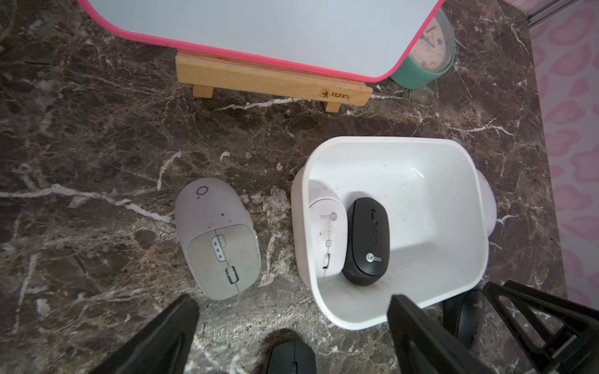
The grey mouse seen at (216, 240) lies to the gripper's left.
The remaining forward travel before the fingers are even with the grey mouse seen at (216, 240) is 8 cm.
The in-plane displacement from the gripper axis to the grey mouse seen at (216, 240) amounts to 6 cm left and 3 cm down.
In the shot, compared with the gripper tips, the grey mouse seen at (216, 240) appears higher.
